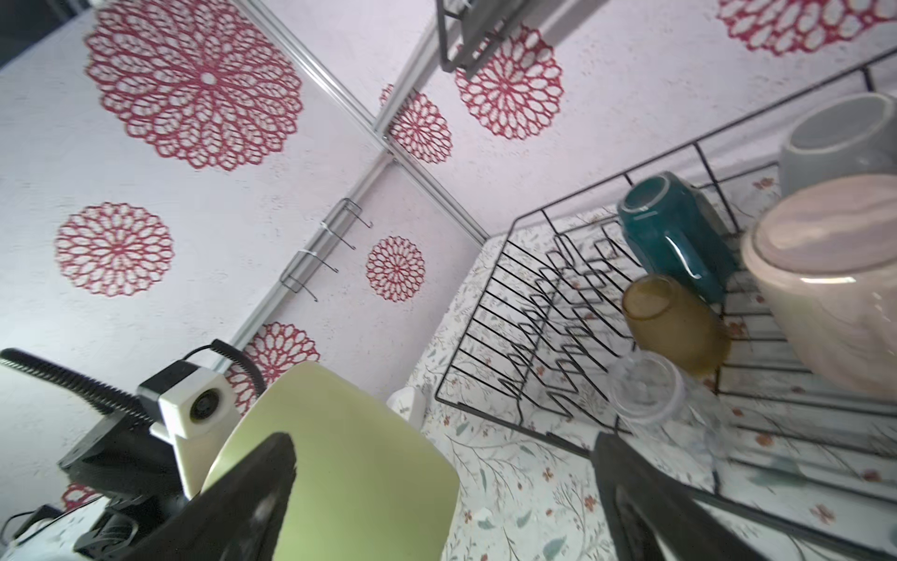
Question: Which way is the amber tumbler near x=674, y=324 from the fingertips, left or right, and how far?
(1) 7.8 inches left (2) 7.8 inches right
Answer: 2

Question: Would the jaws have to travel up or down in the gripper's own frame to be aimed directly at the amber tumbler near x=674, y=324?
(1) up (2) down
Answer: 2

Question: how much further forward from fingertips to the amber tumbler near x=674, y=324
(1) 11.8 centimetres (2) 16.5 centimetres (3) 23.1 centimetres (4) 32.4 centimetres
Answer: 2

